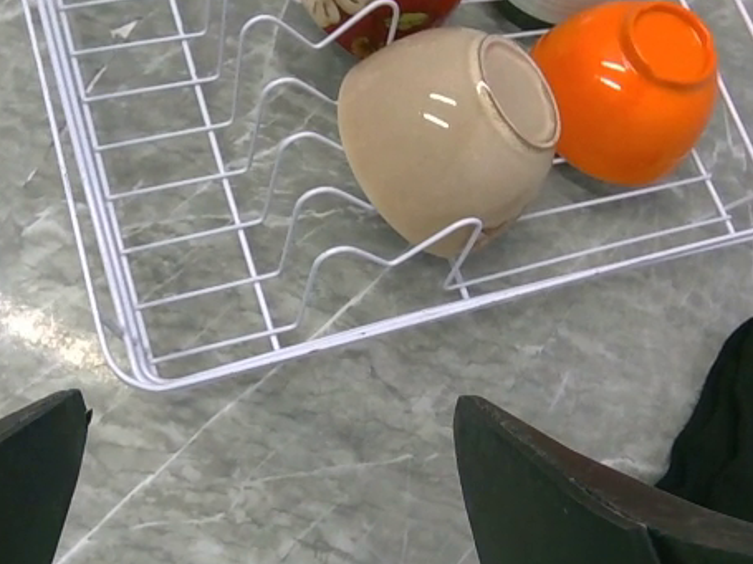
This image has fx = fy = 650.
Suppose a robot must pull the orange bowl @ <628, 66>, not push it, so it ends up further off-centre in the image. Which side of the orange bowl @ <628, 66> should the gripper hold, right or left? right
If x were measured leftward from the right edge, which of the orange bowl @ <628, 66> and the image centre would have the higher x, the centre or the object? the centre
